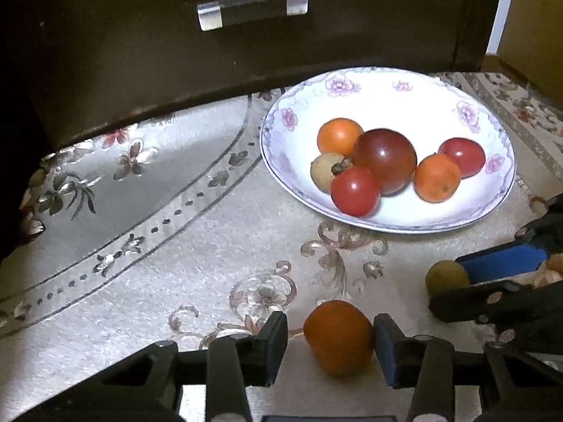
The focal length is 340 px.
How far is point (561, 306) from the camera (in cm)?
9.7
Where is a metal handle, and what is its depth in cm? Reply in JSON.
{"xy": [253, 9], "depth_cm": 21.8}
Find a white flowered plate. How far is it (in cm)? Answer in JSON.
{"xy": [422, 99], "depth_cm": 26.8}
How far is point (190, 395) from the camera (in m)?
0.149
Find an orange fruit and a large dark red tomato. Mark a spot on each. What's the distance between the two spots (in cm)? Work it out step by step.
Orange fruit: at (338, 337), depth: about 13.4 cm
Large dark red tomato: at (385, 159), depth: about 19.2 cm
Gap in the image plane: about 9.1 cm
Depth gap = 19.2 - 13.4 = 5.8 cm
Straight-line distance = sqrt(gap in the image plane^2 + depth gap^2) = sqrt(9.1^2 + 5.8^2) = 10.8 cm
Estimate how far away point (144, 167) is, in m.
0.242
